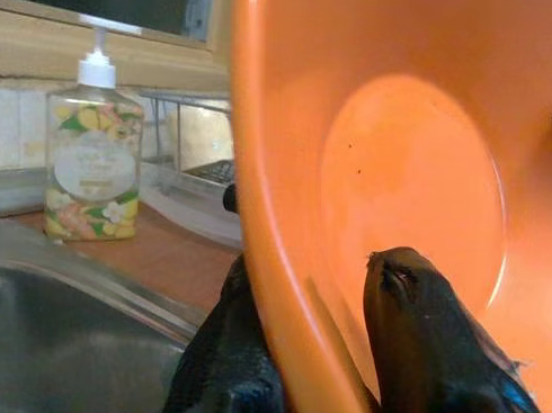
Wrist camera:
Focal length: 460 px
the soap bottle maximum length = 16.2 centimetres
